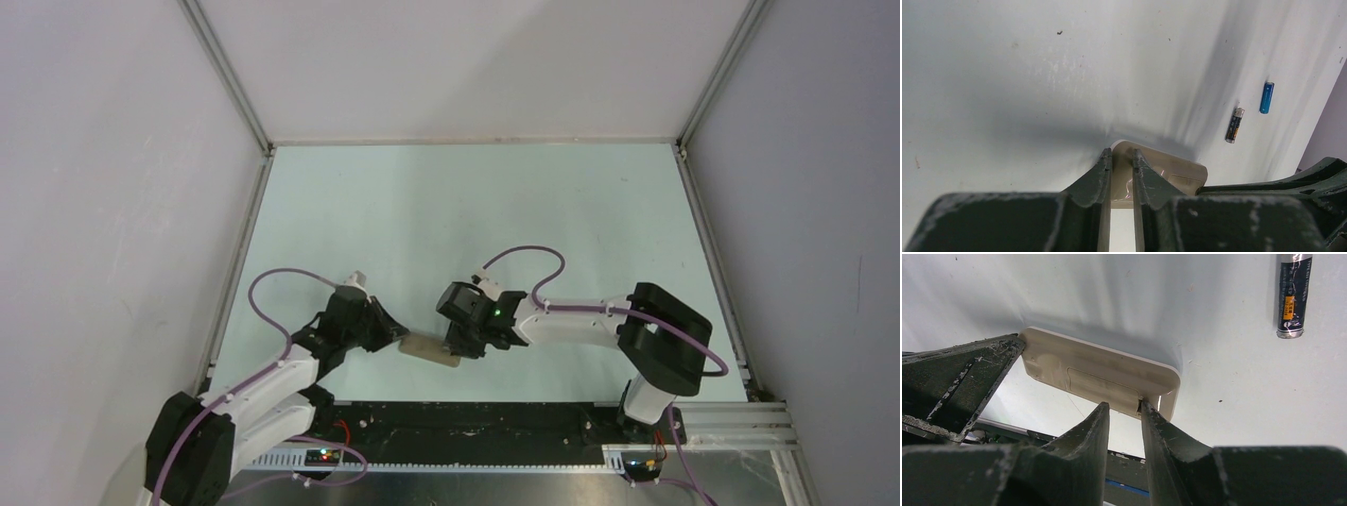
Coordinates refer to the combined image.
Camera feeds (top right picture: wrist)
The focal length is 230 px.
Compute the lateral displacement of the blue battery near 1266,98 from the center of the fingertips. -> right: 190mm
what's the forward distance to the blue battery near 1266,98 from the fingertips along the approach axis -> roughly 140mm
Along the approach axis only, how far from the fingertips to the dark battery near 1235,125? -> roughly 89mm
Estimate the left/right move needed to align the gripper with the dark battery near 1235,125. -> right: 130mm
